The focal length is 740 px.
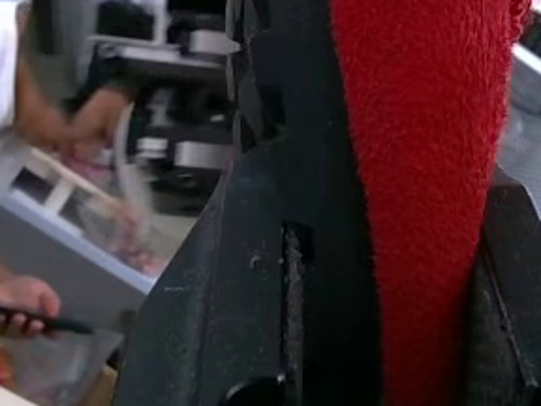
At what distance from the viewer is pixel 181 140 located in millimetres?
217

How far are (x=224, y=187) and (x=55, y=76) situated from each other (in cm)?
14.3

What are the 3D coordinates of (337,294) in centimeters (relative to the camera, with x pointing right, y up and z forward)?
(0.7, -0.9, 7.2)

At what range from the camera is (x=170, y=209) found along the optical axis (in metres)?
0.238

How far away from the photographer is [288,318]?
63mm

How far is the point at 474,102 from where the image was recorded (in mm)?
69

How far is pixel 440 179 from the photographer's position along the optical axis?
6.9cm

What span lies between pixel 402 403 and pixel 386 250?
15 mm

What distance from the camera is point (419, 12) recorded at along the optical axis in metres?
0.068

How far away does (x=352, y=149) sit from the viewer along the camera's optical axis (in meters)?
0.073

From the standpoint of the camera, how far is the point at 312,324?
0.239ft

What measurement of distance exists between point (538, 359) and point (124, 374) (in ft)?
0.112

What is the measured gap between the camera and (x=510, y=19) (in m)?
0.071

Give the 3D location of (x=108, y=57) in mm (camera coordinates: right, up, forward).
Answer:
(-48, 43, 216)

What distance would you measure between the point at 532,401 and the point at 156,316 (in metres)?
0.032

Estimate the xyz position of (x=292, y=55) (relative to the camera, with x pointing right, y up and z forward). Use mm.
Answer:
(2, 15, 77)
